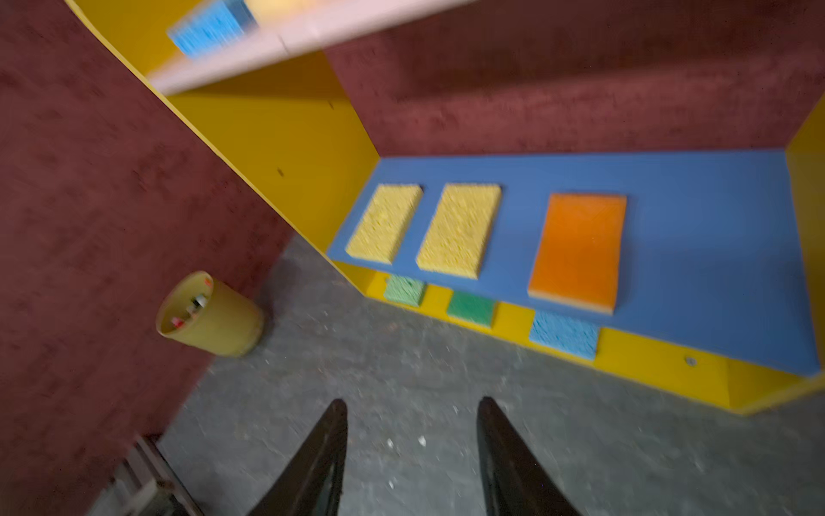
How far do I need to slide sideways to line up with the blue sponge near (571,336), in inches?
Right: 8.4 inches.
Is the fingertip distance to the orange sponge near (574,278) shorter than 4.2 inches? Write 1 for yes and 0 for no.
0
Lateral offset direction of the yellow sponge near (451,253) relative to the TCP: left or right?
Right.
How much more forward travel do the fingers need to be level with the blue sponge near (571,336), in inches?
Roughly 8.6 inches.
